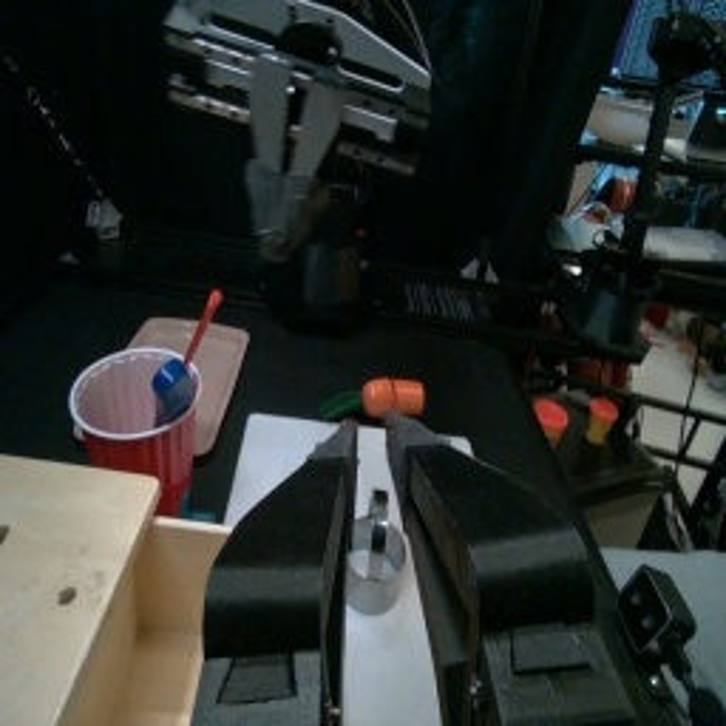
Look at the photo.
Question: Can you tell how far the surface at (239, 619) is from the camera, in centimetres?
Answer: 6.9

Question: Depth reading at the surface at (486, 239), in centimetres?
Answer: 85.3

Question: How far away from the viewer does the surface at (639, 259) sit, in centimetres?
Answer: 68.7

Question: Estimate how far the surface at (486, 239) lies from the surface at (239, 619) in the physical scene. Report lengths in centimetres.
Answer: 85.1

